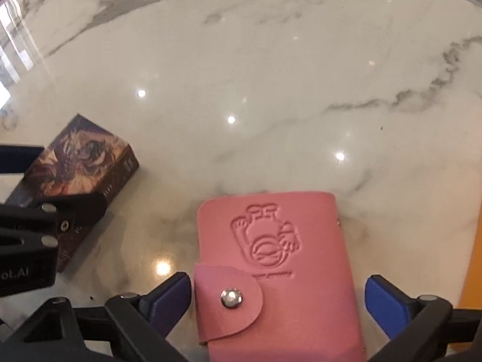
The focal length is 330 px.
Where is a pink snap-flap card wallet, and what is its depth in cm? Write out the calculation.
Pixel: (274, 280)
Endpoints: (195, 295), (352, 281)
Apparent span = sqrt((352 - 195)^2 + (295 - 281)^2) = 158 px
Physical span ≈ 6.7 cm
Distance from the camera = focal length * physical span / apparent span = 330 * 6.7 / 158 = 14.0 cm
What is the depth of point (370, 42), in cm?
26.6
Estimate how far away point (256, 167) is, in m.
0.200
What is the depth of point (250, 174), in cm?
19.7
